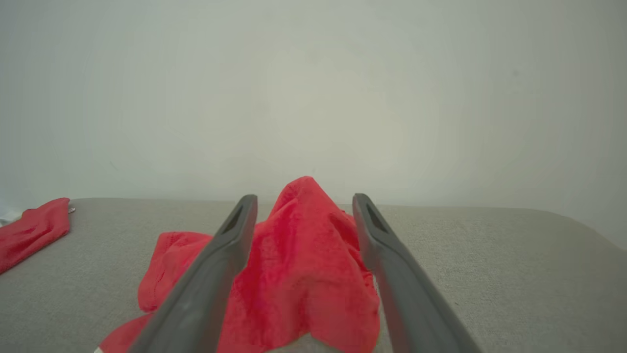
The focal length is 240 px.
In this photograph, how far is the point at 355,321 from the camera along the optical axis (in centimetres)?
17.3

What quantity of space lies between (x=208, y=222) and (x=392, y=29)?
1.411 ft

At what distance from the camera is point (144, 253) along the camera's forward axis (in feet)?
0.98

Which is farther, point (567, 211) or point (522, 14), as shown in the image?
point (567, 211)

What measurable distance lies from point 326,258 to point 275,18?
16.90 inches

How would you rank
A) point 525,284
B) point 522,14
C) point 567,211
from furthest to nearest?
point 567,211
point 522,14
point 525,284

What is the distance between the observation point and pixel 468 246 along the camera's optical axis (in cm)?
28.7

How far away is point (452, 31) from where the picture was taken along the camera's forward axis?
15.06 inches

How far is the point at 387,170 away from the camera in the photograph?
0.50 metres

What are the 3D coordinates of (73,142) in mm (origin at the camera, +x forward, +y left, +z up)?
(622, 642, 86)

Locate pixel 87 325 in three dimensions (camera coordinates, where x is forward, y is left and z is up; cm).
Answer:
(21.5, 21.2, -14.2)

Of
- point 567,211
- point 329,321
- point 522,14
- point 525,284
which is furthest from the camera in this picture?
point 567,211

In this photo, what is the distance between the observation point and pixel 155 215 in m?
0.38

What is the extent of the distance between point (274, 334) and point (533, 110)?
518 mm

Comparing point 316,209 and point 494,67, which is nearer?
point 316,209

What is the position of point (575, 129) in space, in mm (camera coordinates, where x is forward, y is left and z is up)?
(394, -456, 79)

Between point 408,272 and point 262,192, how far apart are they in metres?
0.53

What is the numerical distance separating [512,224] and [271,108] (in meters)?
0.45

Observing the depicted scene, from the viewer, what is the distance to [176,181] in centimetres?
60.6

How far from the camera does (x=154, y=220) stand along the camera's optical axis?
36.7 centimetres

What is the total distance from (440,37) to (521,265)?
35.3 cm

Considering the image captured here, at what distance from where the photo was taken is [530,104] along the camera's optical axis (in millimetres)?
396
